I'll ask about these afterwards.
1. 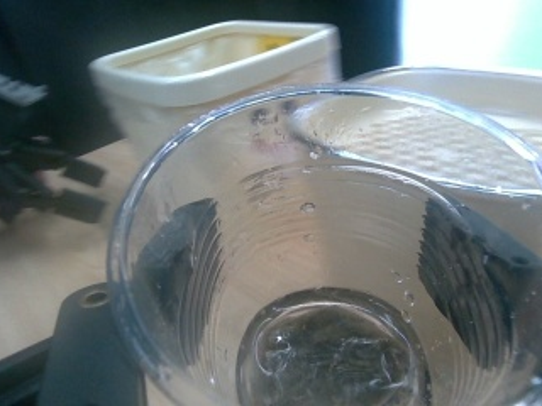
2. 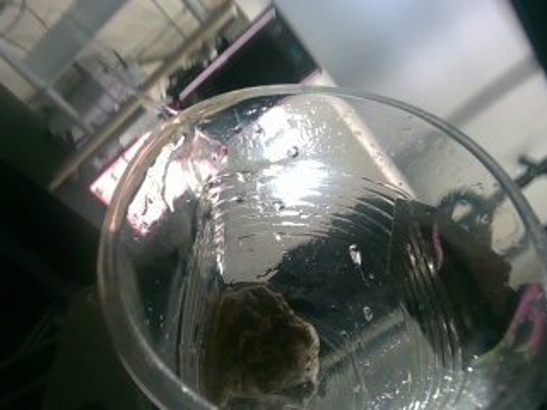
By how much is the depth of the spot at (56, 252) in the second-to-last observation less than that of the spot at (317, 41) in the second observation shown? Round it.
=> 1.26 metres
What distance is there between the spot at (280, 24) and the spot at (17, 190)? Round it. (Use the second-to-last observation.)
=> ~0.26 metres
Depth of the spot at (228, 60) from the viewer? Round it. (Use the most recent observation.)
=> ~1.77 metres
